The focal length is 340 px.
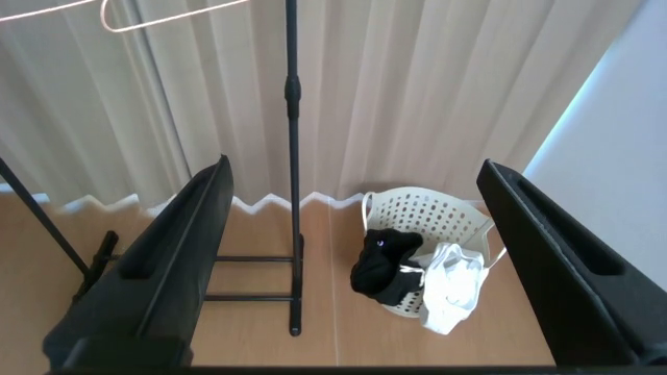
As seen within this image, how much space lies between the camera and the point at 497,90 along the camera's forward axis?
1140 millimetres

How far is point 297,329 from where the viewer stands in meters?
1.122

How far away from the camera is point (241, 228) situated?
142.1cm

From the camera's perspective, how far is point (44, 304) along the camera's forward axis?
1140mm

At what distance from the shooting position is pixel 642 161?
94.1 cm

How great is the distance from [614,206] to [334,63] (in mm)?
970

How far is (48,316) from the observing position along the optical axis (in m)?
1.116

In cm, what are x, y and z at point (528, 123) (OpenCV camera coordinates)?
(73.8, -24.0, 125.5)

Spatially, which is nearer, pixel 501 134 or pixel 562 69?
pixel 562 69

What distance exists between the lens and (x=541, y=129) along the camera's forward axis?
127.3 centimetres

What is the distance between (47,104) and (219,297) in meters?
0.851

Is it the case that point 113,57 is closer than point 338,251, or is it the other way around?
point 113,57

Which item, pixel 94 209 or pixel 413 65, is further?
pixel 94 209

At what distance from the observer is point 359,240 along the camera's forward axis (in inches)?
56.14

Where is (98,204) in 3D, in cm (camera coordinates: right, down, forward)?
(-100.1, 7.3, 144.3)

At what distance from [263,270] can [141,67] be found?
0.796 metres

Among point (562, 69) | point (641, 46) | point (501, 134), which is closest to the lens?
point (641, 46)

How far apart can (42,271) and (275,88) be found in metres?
1.086

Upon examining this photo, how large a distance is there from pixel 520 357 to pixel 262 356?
86.6 cm

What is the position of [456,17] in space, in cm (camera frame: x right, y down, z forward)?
(35.5, -48.1, 94.8)

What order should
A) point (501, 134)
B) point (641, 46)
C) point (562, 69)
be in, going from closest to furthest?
point (641, 46) → point (562, 69) → point (501, 134)

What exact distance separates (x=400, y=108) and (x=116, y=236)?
1204 mm

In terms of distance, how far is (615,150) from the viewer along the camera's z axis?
102.5 centimetres
